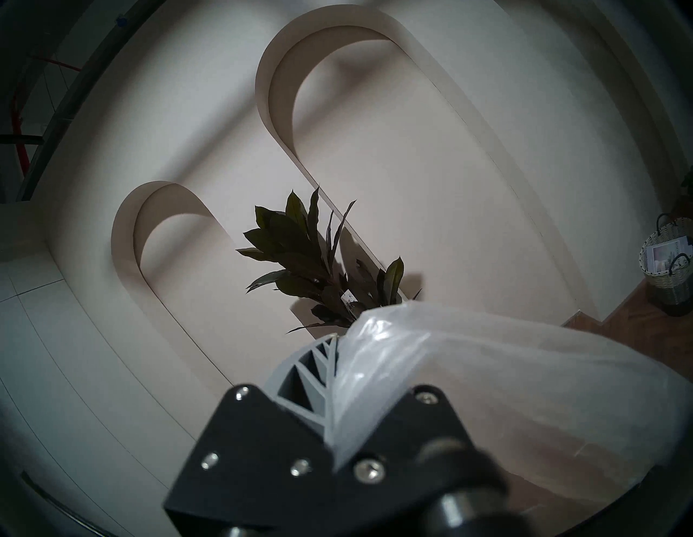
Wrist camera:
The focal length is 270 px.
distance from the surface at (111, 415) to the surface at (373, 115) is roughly 2.2 m
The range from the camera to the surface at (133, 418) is 1.3 m.
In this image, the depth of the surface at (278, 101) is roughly 1.3 m.
